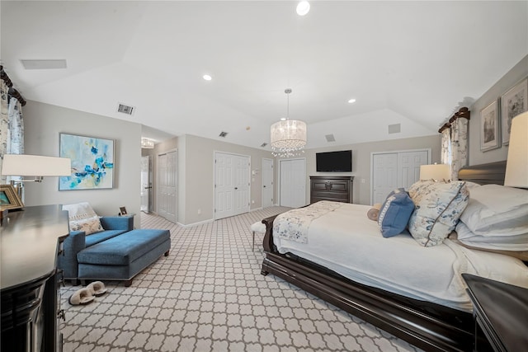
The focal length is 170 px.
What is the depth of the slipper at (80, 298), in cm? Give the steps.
Edges: (68, 302), (92, 293)
Actual size across the line of sight ≈ 24.7 cm
Apparent size = sqrt((92 - 68)^2 + (302 - 293)^2) = 26 px
Depth = focal length * actual size / apparent size = 170 * 24.7 / 26 = 161.5 cm
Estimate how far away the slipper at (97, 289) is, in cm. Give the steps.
Edges: (92, 282), (103, 294)
Actual size across the line of sight ≈ 17.4 cm
Apparent size = sqrt((103 - 92)^2 + (294 - 282)^2) = 16 px
Depth = focal length * actual size / apparent size = 170 * 17.4 / 16 = 184.9 cm
